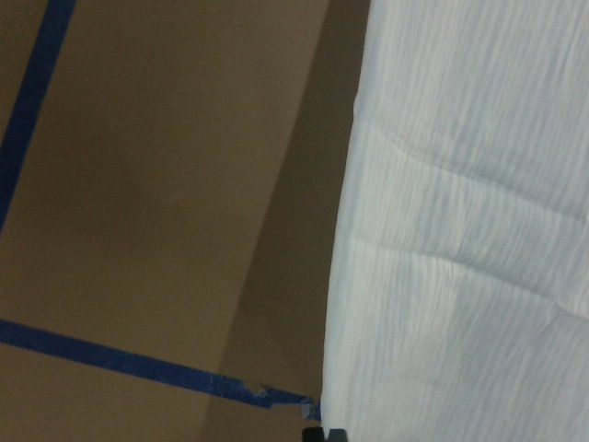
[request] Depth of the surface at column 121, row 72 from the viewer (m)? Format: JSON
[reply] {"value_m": 0.174}
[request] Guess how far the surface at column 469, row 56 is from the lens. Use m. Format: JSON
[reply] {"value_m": 0.200}
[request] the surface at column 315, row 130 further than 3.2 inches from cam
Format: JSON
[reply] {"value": true}
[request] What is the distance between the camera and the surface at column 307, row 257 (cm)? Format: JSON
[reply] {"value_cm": 19.3}
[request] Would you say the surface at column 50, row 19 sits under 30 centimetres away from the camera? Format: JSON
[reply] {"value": true}
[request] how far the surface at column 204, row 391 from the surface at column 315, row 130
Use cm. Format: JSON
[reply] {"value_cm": 12.6}
